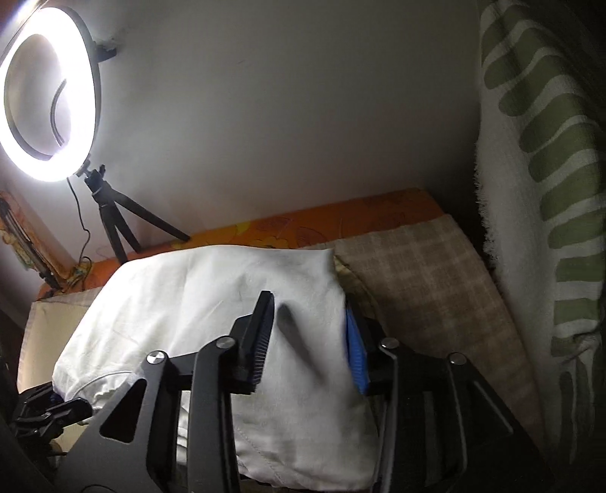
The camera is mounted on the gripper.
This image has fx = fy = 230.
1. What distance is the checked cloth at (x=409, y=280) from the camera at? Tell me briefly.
Approximately 0.258m.
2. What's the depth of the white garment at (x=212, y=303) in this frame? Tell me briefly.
About 0.160m.
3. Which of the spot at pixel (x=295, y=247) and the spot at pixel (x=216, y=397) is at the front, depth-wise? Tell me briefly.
Closer: the spot at pixel (x=216, y=397)
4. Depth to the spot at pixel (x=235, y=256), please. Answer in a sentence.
I'd say 0.191m.
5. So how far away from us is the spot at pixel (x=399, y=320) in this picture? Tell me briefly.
Somewhere near 0.229m.
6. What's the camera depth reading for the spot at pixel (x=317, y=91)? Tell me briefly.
Close to 0.255m.
